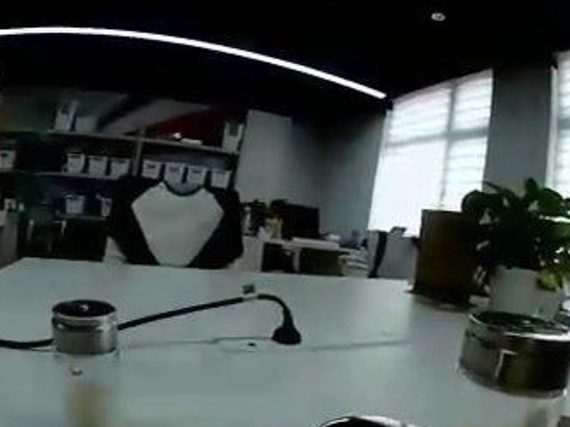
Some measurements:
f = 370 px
How far off is the spot at x=432, y=303 from the spot at x=128, y=412?
a: 48.2 inches
b: 20.6 inches
c: 73.7 inches
d: 31.5 inches
d: 31.5 inches
Checking: how far is the spot at x=432, y=303 from my camera right now?
a: 33.6 inches
b: 21.9 inches
c: 14.3 inches
a: 33.6 inches
Camera distance of the spot at x=354, y=261?
a: 239.5 inches
b: 108.9 inches
c: 49.5 inches
d: 22.5 inches
b: 108.9 inches
Tell which is farther away: the spot at x=278, y=412 or the spot at x=496, y=389.
a: the spot at x=496, y=389
b: the spot at x=278, y=412
b: the spot at x=278, y=412
Please tell me the depth of the spot at x=128, y=412 as seen from the camera.
a: 9.2 inches
b: 4.8 inches
a: 9.2 inches
Which is the closer of the two, the spot at x=425, y=420 or the spot at x=462, y=284?
a: the spot at x=425, y=420
b: the spot at x=462, y=284
a: the spot at x=425, y=420
How far is the spot at x=425, y=420 located from the spot at x=354, y=261?
a: 204.2 inches
b: 100.5 inches
b: 100.5 inches
